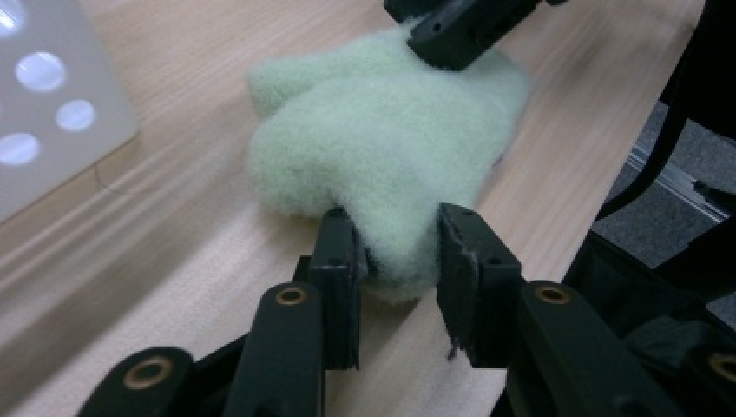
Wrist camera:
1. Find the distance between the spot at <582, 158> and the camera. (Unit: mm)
about 150 millimetres
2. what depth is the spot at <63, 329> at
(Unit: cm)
about 9.4 centimetres
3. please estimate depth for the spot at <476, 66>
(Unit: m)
about 0.141 metres
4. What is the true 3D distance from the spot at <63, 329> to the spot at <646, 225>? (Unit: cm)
about 111.5 centimetres
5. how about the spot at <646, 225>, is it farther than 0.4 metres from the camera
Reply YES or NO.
YES
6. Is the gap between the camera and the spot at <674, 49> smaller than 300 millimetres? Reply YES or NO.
YES
